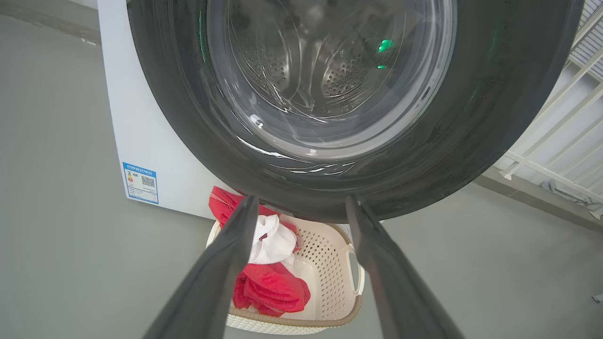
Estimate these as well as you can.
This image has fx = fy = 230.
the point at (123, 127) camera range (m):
0.394
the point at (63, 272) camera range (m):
0.382
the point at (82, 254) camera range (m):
0.415
